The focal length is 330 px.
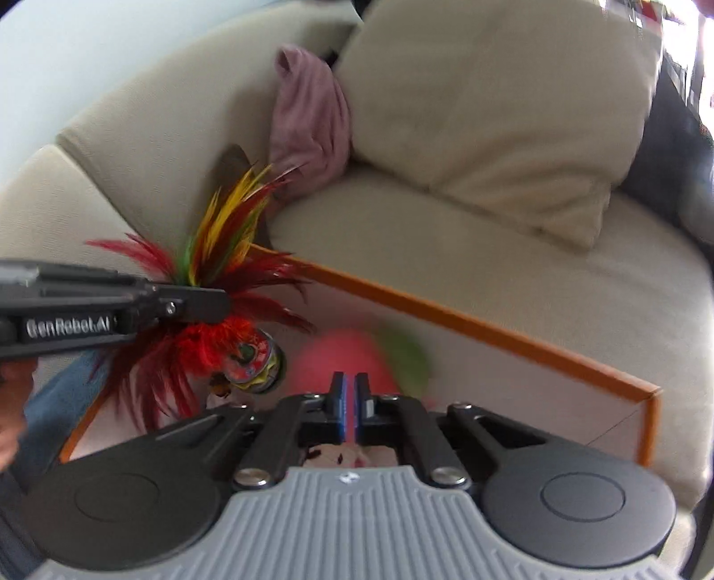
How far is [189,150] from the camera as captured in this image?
1.134 ft

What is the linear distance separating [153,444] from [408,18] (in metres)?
0.53

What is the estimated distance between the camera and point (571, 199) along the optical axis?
0.29 meters

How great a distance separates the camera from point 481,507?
49 mm

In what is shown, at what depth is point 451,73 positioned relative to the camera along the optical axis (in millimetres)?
320

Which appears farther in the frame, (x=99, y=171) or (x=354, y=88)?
(x=354, y=88)

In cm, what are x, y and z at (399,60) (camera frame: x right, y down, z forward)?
(5.6, -32.2, 35.2)

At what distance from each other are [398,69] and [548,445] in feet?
1.46

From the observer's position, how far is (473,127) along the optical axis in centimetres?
32.2

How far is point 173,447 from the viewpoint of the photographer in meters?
0.06

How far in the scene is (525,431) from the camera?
71 mm

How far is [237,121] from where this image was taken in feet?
1.23

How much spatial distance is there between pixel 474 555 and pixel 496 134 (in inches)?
14.88

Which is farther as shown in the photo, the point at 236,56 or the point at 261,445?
the point at 236,56

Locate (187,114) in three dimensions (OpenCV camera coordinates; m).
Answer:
(-0.215, -0.240, 0.334)

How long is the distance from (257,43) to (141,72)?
182 mm

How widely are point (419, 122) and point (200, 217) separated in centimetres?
29.3

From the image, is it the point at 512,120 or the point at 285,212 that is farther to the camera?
the point at 285,212

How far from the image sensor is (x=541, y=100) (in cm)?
27.6

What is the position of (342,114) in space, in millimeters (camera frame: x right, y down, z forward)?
(-18, -243, 378)

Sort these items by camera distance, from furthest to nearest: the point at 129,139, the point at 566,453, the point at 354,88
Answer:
the point at 354,88
the point at 129,139
the point at 566,453

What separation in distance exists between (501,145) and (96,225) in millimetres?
458

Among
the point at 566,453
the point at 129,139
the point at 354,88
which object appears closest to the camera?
the point at 566,453
